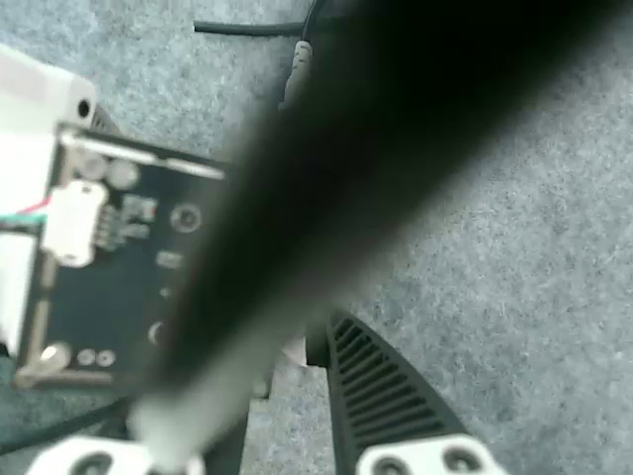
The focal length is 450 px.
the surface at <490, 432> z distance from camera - 20.9 cm
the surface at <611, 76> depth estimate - 23.6 cm
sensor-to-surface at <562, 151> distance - 22.8 cm
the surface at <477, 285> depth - 21.6 cm
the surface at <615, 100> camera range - 23.5 cm
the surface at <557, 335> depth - 21.7 cm
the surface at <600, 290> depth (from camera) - 22.1 cm
